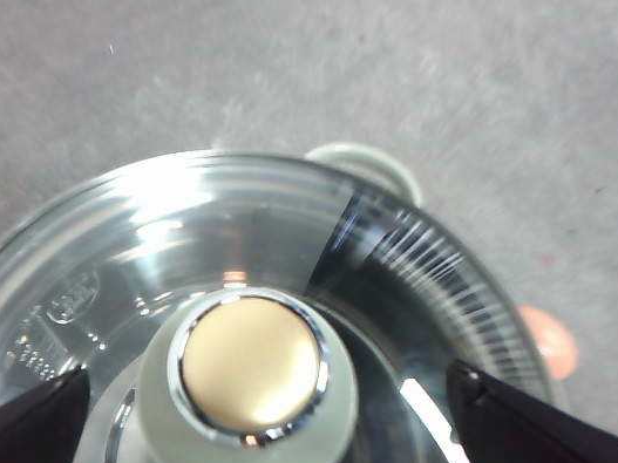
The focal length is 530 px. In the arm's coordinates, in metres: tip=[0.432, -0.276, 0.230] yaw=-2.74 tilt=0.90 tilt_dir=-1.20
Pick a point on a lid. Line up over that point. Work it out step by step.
Lid: pixel (191, 271)
Going straight down, the gripper lands at: (266, 401)
Error right in the picture ≈ -0.037 m
Error up in the picture ≈ 0.098 m
Picture right, in the arm's axes = (cos(yaw), sin(yaw)) = (cos(-2.74), sin(-2.74)) = (-0.920, -0.391)
Picture up, in the arm's axes = (-sin(yaw), cos(yaw)) = (0.391, -0.920)
Move = error right × picture right + error up × picture up = -0.037 × (-0.920, -0.391) + 0.098 × (0.391, -0.920) = (0.072, -0.076) m
Target = tip + move = (0.432, -0.276) + (0.072, -0.076) = (0.504, -0.352) m
Length of the move = √(0.072² + (-0.076)²) = 0.105 m
Lined up already (within 0.02 m)? 0.105 ≥ 0.02, so no
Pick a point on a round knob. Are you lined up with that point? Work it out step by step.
Round knob: pixel (251, 359)
Going straight down, the gripper lands at: (266, 401)
Error right in the picture ≈ -0.005 m
Error up in the picture ≈ 0.012 m
Picture right, in the arm's axes = (cos(yaw), sin(yaw)) = (cos(-2.74), sin(-2.74)) = (-0.920, -0.391)
Picture up, in the arm's axes = (-sin(yaw), cos(yaw)) = (0.391, -0.920)
Move = error right × picture right + error up × picture up = -0.005 × (-0.920, -0.391) + 0.012 × (0.391, -0.920) = (0.009, -0.009) m
Target = tip + move = (0.432, -0.276) + (0.009, -0.009) = (0.441, -0.285) m
Length of the move = √(0.009² + (-0.009)²) = 0.013 m
Lined up (within 0.02 m)? 0.013 < 0.02, so yes
